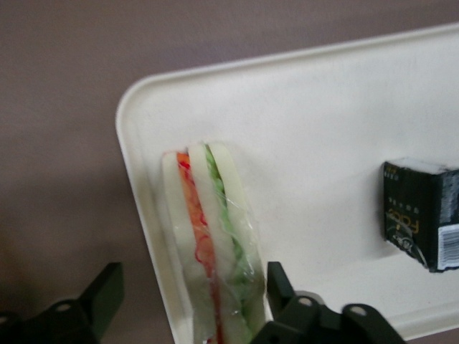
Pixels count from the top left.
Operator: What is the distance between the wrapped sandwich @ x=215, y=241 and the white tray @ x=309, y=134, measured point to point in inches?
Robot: roughly 4.7 inches
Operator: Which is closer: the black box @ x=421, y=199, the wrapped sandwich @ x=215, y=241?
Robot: the wrapped sandwich
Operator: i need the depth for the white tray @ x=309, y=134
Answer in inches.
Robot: That's 8.7 inches.
